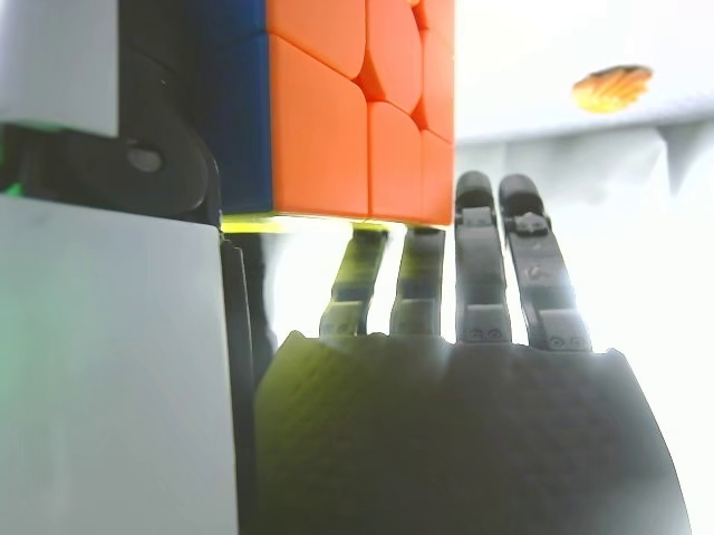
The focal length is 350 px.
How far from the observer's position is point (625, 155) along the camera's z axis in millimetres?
294

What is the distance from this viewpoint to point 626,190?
29.6 cm

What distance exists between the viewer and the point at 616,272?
0.996ft

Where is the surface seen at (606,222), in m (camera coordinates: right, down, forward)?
(0.201, -0.043, 0.305)

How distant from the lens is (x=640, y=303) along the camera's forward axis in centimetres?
29.5

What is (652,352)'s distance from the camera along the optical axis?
292mm

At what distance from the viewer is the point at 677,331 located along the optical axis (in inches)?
11.07

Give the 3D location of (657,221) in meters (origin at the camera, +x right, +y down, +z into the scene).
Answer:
(0.233, -0.042, 0.286)

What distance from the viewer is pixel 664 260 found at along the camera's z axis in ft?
0.936

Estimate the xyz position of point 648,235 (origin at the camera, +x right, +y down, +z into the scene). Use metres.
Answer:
(0.228, -0.030, 0.290)

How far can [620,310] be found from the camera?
0.303 meters

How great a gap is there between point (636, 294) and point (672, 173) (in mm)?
104

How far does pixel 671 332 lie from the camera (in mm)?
284
